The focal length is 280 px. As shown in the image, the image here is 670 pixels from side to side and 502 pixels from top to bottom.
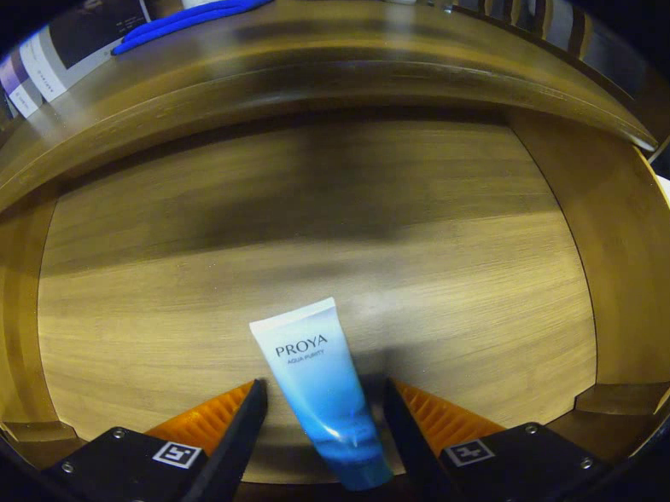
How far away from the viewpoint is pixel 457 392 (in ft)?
0.446

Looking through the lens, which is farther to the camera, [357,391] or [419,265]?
[419,265]

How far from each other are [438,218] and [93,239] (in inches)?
10.94

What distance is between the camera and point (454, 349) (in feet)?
0.475

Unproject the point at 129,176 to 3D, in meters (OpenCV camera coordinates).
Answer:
(-0.184, -0.082, 0.195)

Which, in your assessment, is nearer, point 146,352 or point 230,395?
point 230,395

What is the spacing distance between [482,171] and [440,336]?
5.52 inches

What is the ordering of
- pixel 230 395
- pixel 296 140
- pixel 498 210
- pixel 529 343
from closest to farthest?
pixel 230 395, pixel 529 343, pixel 498 210, pixel 296 140

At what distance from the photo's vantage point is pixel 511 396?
131mm

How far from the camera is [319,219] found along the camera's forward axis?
173 millimetres

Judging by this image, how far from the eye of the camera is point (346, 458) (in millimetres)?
103

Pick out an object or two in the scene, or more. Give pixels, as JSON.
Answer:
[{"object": "blue cloth", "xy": [195, 18]}]

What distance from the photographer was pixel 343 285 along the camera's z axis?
160mm

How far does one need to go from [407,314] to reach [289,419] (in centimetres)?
10.1

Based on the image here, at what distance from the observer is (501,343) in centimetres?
14.4

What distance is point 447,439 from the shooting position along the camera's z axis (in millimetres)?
76

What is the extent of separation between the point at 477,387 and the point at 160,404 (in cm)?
20.9

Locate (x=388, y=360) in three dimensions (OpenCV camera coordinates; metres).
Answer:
(0.031, 0.070, 0.145)
